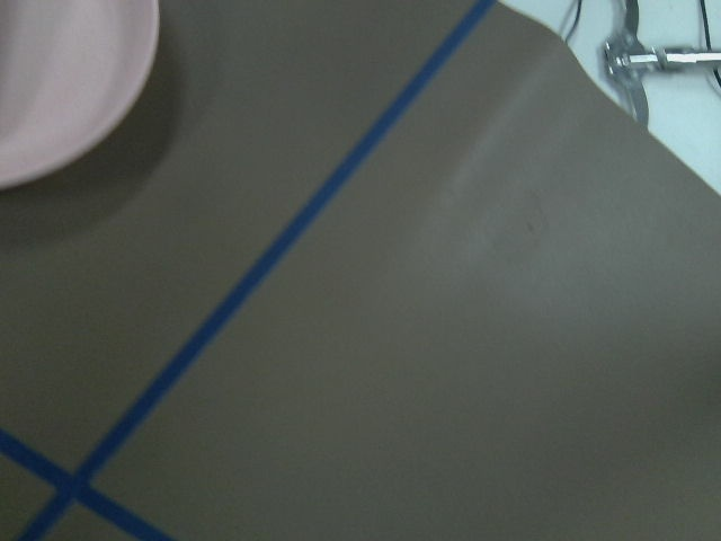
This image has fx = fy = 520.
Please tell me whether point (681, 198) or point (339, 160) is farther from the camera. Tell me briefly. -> Farther: point (681, 198)
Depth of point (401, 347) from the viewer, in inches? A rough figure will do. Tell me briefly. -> I'd estimate 12 in.
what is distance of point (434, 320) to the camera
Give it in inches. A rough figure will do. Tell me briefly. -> Point (434, 320) sits about 13 in away.
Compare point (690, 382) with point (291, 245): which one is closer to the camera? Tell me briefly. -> Point (291, 245), by the look of it.
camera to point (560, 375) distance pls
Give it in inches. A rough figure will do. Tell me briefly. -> It's about 13 in away.
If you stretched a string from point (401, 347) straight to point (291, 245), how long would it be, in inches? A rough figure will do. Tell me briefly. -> Looks like 4 in.
